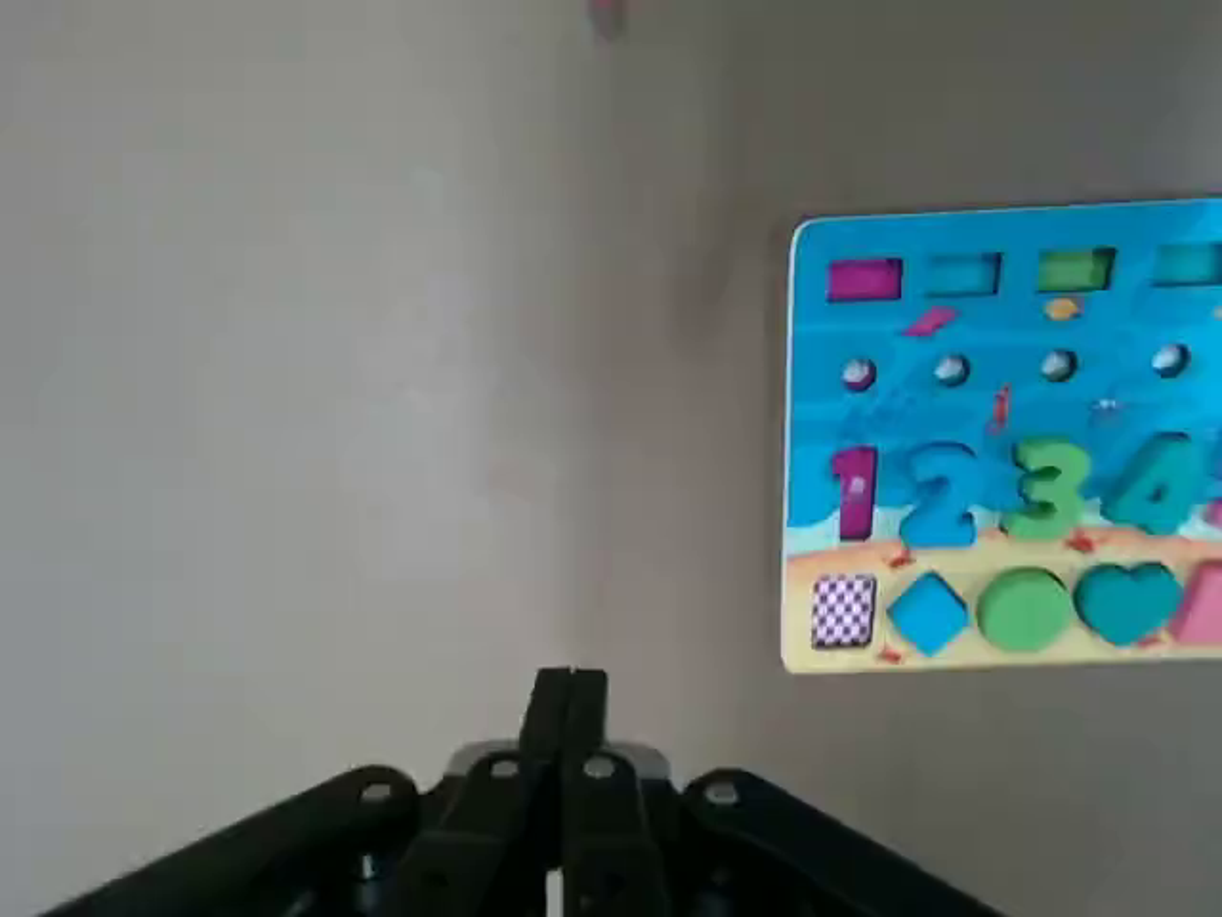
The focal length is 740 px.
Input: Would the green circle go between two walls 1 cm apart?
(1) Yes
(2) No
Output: 2
